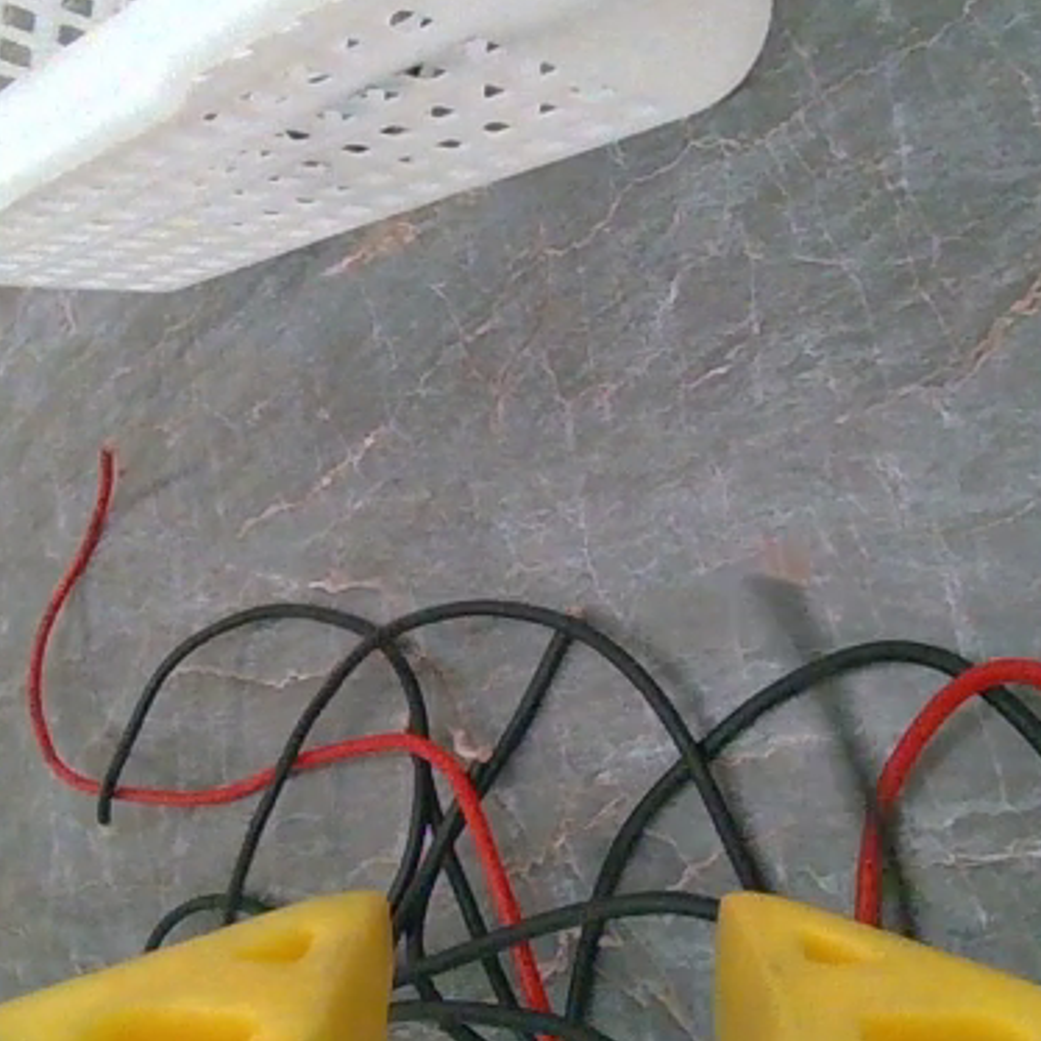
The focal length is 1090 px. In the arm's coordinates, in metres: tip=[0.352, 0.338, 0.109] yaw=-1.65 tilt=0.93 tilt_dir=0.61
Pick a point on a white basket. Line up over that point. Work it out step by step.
White basket: at (118, 84)
Going straight down, the gripper lands at: (944, 874)
Gap right in the picture ≈ -0.052 m
Gap up in the picture ≈ 0.096 m
Picture right, in the arm's axes = (cos(yaw), sin(yaw)) = (cos(-1.65), sin(-1.65)) = (-0.079, -0.997)
Picture up, in the arm's axes = (-sin(yaw), cos(yaw)) = (0.997, -0.079)
Move = gap right × picture right + gap up × picture up = -0.052 × (-0.079, -0.997) + 0.096 × (0.997, -0.079) = (0.100, 0.044) m
Target = tip + move = (0.352, 0.338) + (0.100, 0.044) = (0.452, 0.382) m
Distance to move = √(0.100² + 0.044²) = 0.109 m
Lined up before the move (within 0.02 m)? 0.109 ≥ 0.02, so no
